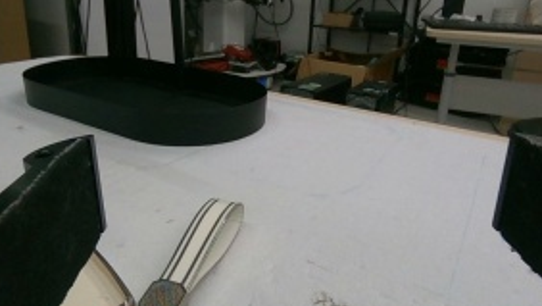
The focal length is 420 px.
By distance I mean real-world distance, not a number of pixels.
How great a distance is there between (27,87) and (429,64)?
7.426 ft

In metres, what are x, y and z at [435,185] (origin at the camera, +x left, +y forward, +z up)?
(-0.118, 0.307, -0.023)

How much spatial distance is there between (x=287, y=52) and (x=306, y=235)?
3537 mm

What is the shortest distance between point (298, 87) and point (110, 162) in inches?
55.25

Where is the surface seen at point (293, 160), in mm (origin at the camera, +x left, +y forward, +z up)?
(-17, 336, -6)

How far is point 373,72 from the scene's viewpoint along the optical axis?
2416mm

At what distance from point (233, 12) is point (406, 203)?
3.18 meters

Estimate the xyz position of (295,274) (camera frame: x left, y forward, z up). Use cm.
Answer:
(-1.1, 20.8, -5.9)

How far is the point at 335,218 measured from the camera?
10.16 inches

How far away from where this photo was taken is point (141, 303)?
16.6 centimetres

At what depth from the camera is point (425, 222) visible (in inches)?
10.21

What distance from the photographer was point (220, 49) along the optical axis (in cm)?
327.7

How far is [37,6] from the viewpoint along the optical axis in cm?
215.7

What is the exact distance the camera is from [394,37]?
3.00 metres

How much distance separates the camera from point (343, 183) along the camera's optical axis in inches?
11.95

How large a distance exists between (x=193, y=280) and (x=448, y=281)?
0.12m

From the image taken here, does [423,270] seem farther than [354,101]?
No

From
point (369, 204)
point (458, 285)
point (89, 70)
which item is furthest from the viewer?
point (89, 70)

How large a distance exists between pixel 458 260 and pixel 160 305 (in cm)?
15.4

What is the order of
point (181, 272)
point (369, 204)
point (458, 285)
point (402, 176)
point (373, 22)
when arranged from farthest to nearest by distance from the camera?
point (373, 22)
point (402, 176)
point (369, 204)
point (458, 285)
point (181, 272)

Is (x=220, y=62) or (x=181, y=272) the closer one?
(x=181, y=272)

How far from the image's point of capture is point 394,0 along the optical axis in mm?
3146

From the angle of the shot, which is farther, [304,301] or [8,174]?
[8,174]
